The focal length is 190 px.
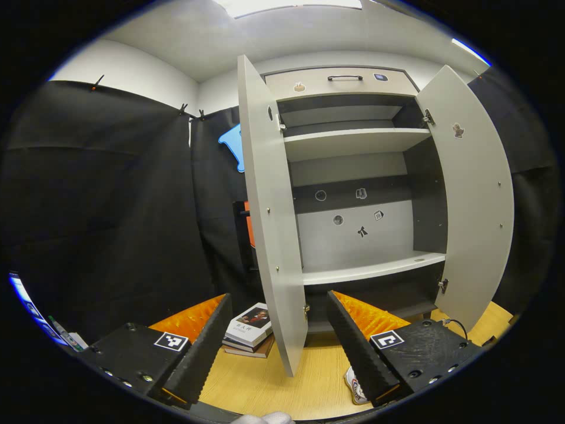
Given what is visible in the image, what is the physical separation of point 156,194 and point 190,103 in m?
1.294

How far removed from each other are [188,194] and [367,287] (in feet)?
3.419

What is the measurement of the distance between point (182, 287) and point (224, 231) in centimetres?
43.3

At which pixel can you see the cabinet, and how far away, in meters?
[361, 177], 0.716 meters

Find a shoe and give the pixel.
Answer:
(353, 386)

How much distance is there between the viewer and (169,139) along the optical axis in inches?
33.65

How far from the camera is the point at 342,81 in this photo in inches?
18.45

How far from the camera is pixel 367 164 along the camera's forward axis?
706 mm

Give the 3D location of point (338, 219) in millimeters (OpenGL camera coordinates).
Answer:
(227, -34, -742)

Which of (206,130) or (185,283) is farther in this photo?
(206,130)

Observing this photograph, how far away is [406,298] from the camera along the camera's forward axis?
1.661 ft

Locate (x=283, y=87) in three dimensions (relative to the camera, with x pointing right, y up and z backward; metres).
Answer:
(0.005, 0.471, -0.499)

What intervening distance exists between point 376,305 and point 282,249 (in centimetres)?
48.3

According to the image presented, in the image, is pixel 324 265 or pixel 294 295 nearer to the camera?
pixel 294 295

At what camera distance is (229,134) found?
3.438 feet

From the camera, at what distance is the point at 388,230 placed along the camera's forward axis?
70.9 centimetres

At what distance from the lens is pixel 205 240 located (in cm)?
102.4

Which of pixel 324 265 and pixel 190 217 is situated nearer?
pixel 324 265

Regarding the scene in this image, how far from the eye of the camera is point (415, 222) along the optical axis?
65.6 cm
